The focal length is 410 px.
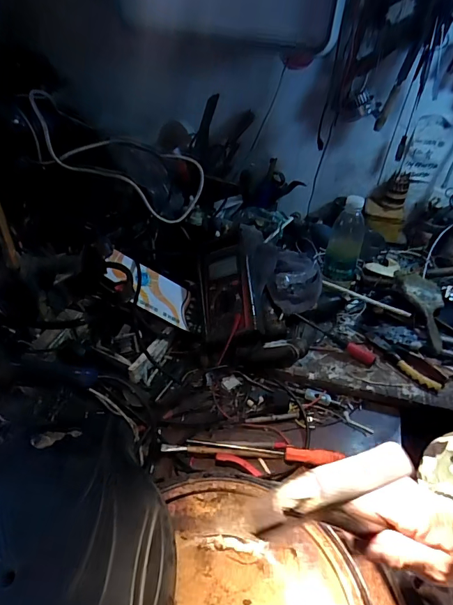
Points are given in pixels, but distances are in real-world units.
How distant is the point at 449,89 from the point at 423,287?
422 mm

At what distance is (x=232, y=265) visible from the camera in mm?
748

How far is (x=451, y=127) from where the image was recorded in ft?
3.028

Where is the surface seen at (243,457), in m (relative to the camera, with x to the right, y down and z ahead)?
(0.025, 0.230, 0.604)

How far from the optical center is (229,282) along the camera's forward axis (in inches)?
29.37

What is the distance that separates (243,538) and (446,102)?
93.0 centimetres

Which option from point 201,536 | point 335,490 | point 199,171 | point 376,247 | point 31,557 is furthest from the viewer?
point 376,247

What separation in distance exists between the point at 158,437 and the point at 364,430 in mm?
336

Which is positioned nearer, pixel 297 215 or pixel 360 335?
pixel 360 335

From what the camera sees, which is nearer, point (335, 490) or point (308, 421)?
point (335, 490)

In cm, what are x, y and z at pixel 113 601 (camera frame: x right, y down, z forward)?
(-10.4, 27.3, 36.9)

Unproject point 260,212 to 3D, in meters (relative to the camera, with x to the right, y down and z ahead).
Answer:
(0.084, -0.218, 1.002)

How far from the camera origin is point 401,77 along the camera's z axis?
84.4 cm

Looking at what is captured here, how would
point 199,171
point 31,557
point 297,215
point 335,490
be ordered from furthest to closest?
1. point 297,215
2. point 199,171
3. point 31,557
4. point 335,490

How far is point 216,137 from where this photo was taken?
1023 millimetres

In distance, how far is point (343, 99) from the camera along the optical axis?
37.15 inches

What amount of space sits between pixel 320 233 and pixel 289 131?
25.9 centimetres

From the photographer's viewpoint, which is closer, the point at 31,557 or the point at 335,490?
the point at 335,490

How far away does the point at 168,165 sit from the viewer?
893 millimetres

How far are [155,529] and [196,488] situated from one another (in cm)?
8.7

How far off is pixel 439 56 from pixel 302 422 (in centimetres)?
75.8

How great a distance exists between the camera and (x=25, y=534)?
422 millimetres

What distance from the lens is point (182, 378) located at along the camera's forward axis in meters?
0.716
